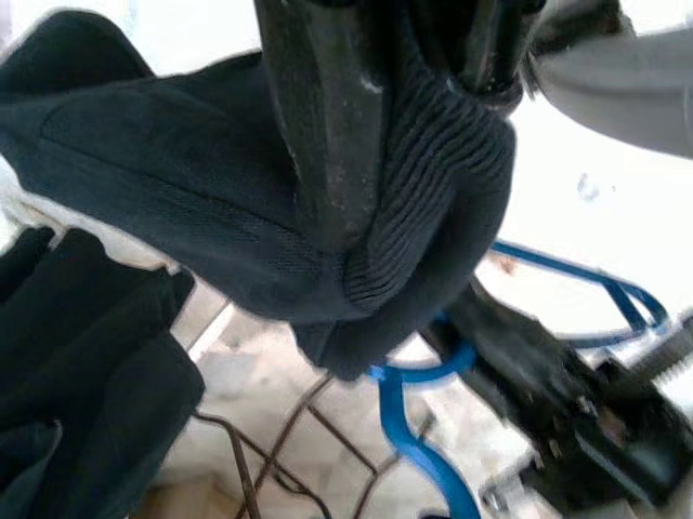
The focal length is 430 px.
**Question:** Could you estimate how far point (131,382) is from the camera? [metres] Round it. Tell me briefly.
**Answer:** By my estimate, point (131,382) is 0.59 m from the camera.

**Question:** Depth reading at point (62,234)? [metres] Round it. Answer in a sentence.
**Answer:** The estimated depth of point (62,234) from the camera is 0.78 m.

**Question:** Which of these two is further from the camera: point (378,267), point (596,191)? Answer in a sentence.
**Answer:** Looking at point (378,267) and point (596,191), the one further back is point (596,191).

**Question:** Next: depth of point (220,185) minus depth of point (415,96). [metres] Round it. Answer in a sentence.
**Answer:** The depth gap between point (415,96) and the farther point (220,185) is 0.03 m.

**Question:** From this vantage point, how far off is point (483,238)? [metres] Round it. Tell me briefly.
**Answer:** In camera coordinates, point (483,238) has a depth of 0.08 m.

